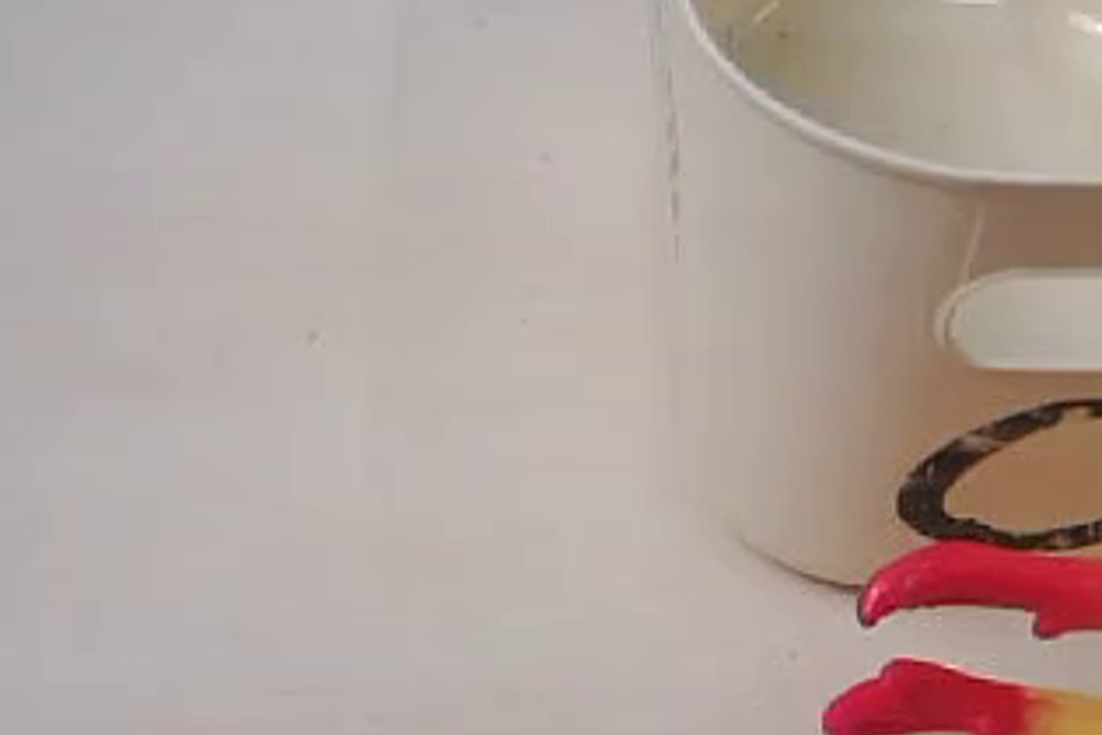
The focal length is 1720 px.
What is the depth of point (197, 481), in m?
0.416
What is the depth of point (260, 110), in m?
0.500
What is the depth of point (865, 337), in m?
0.323
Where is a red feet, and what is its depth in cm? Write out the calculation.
Location: (918, 698)
Edges: (833, 703), (1036, 697)
Span in the image = √((1036 - 833)² + (703 - 697)²) = 203 px
Physical span ≈ 4.3 cm
Distance from the camera = focal length · physical span / span in the image = 1720 · 4.3 / 203 = 36.4 cm
